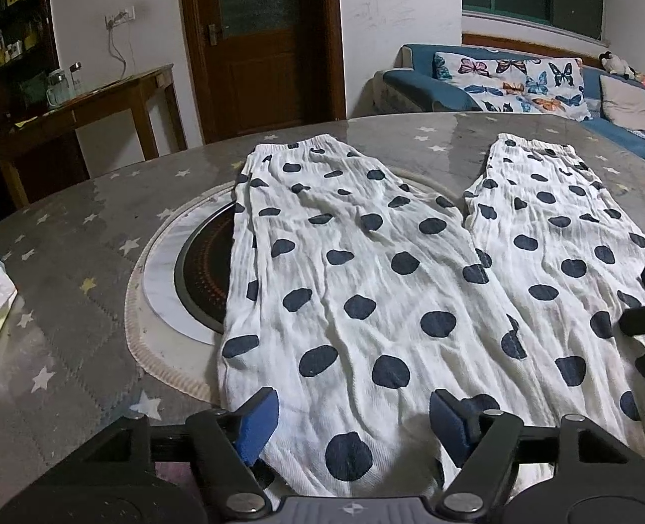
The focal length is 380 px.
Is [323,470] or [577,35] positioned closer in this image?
[323,470]

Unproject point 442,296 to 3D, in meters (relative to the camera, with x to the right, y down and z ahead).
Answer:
(0.074, 0.021, 0.224)

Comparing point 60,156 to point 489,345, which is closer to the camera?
point 489,345

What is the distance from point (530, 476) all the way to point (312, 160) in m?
0.39

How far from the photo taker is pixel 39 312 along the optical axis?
273 millimetres

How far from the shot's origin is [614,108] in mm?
1959

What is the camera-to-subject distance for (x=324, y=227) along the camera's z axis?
316 millimetres

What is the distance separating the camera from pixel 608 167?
411 millimetres

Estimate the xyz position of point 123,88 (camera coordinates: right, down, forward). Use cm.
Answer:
(-78.1, -69.5, 119.4)

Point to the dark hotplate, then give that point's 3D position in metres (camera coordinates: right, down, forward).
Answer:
(207,274), at (-0.093, 0.008, 0.290)

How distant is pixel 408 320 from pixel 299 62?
235.6 cm

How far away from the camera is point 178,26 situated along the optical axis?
169.0 centimetres

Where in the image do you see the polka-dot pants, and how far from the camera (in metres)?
(378,274), 0.254 metres

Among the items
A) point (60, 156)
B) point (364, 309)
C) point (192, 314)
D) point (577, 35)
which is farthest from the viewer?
point (577, 35)

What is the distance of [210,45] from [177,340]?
2315 millimetres

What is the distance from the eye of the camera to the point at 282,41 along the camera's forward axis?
2.06 m

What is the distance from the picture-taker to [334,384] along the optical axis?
0.570ft

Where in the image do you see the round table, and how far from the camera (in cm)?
(76, 233), 38.8 cm

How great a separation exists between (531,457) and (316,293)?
184mm

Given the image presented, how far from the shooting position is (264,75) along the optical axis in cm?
215.9
